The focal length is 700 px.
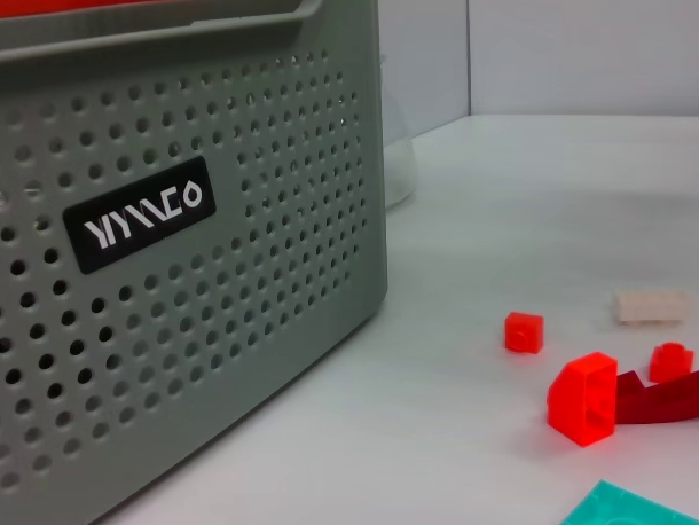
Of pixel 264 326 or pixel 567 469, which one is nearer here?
pixel 567 469

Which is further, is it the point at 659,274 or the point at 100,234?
the point at 659,274

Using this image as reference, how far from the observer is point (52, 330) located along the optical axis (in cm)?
21.0

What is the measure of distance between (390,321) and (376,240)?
0.05m

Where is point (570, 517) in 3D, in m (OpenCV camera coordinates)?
(0.066, 0.077, 0.213)

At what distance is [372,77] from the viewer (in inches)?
13.17

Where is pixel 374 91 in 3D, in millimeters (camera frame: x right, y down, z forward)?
(12, -82, 337)

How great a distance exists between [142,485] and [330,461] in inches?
2.73

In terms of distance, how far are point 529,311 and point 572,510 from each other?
0.15 metres

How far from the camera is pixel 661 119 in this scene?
77.9 centimetres

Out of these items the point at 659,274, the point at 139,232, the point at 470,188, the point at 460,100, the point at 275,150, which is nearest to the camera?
the point at 139,232

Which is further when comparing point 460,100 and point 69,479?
point 460,100

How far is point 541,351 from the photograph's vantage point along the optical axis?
33.3cm

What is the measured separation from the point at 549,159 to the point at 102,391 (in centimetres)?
53.2

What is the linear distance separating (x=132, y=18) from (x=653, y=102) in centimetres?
60.3

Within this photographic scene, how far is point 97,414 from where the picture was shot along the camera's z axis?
0.746ft

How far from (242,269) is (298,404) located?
71 millimetres

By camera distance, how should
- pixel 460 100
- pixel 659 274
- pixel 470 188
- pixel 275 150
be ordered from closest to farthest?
pixel 275 150
pixel 659 274
pixel 470 188
pixel 460 100

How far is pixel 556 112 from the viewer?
871 mm

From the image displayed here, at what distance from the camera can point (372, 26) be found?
32.9 centimetres

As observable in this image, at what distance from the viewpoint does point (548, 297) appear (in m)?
0.39

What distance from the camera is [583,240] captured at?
0.47 meters

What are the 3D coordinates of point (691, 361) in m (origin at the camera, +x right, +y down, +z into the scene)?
(0.142, 0.041, 0.296)
